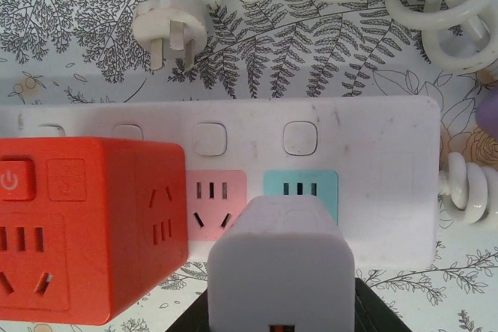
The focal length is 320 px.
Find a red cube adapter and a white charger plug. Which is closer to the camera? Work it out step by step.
Red cube adapter: pixel (76, 236), depth ~ 9.7 cm
White charger plug: pixel (169, 22), depth ~ 14.9 cm
Depths: 9.7 < 14.9
Closer: red cube adapter
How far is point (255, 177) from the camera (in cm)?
14.8
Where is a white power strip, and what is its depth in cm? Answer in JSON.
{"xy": [365, 138], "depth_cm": 14.1}
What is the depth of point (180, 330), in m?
0.064
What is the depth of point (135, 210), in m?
0.111
